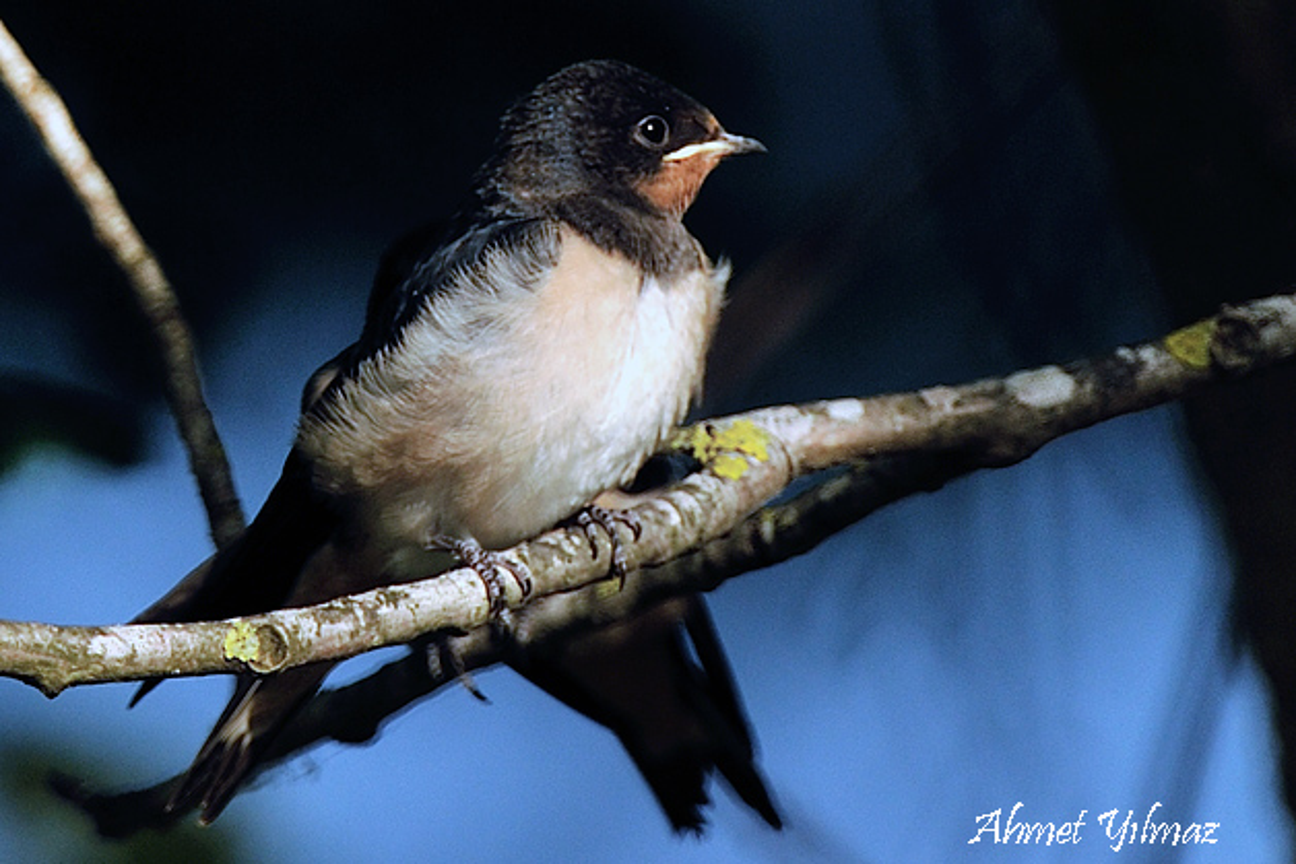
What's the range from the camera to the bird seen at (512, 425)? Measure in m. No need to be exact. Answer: 0.27 metres
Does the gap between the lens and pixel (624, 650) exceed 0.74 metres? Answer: No
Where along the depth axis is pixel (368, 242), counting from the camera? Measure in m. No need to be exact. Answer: 0.25 metres
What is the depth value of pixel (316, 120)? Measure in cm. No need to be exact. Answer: 24 centimetres
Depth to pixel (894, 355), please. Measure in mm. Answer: 266 millimetres
